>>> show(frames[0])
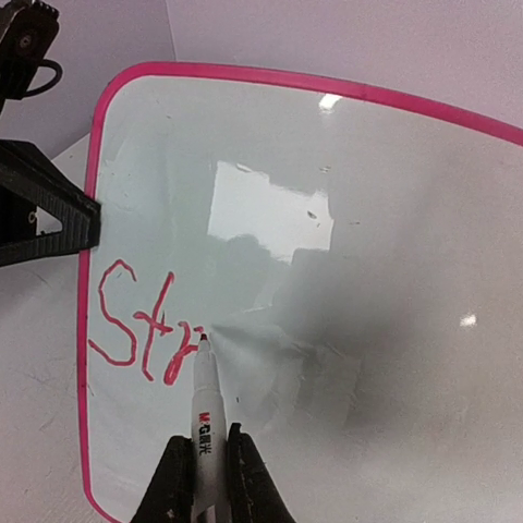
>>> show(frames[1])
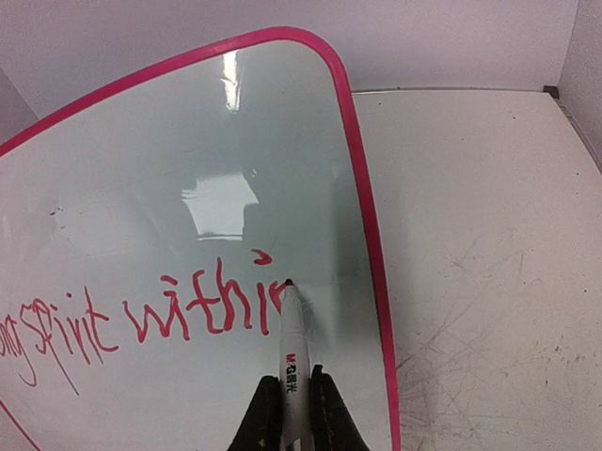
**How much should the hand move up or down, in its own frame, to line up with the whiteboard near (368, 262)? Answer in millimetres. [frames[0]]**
up: 30

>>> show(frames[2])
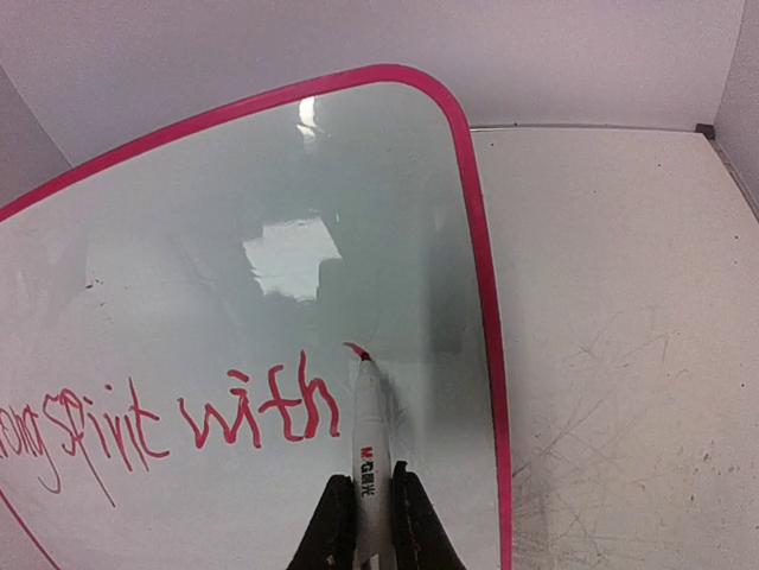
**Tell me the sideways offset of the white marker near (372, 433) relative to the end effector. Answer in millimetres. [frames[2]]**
left: 2

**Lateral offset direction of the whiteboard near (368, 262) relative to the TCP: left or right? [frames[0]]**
right

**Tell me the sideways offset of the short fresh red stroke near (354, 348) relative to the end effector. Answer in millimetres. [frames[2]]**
left: 8

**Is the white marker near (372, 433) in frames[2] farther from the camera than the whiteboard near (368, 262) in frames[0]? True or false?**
False.

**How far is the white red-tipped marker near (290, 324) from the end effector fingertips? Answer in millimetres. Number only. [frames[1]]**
28

